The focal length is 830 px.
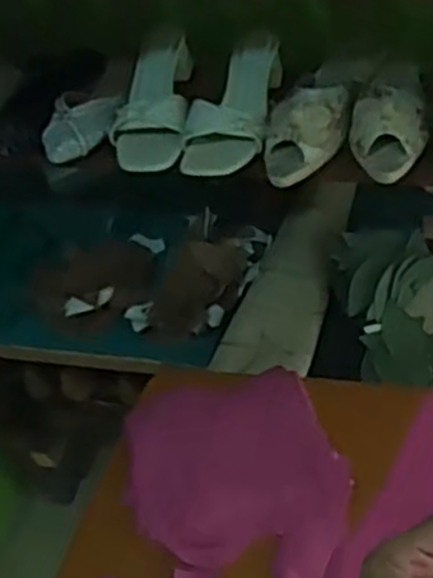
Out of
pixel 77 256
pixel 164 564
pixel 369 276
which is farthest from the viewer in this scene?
pixel 77 256

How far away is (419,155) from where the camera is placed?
0.915 meters

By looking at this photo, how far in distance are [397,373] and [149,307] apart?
371 millimetres

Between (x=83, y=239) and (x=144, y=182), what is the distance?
0.126m

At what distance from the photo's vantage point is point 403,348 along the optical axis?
1030mm

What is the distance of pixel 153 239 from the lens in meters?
1.280

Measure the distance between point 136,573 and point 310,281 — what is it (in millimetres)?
431

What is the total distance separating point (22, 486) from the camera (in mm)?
1644

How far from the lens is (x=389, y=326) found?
1.039 meters

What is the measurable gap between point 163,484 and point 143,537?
0.062m

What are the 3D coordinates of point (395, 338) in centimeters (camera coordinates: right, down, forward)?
(22.6, 6.2, 103.4)

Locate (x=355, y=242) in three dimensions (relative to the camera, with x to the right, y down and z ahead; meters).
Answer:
(0.182, -0.060, 1.076)

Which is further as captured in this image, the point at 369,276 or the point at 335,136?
the point at 369,276

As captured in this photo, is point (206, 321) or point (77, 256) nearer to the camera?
point (206, 321)

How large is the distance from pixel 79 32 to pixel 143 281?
0.363 m

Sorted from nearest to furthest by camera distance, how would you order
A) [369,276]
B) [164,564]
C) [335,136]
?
[164,564] < [335,136] < [369,276]

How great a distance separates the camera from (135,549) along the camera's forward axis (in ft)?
2.770

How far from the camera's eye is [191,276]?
3.750 ft

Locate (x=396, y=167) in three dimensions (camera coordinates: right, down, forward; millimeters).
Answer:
(198, -133, 906)

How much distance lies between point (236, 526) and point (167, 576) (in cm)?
8.2

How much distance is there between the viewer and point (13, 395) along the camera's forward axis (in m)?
1.536

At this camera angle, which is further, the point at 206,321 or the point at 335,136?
the point at 206,321

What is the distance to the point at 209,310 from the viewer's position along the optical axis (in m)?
1.145
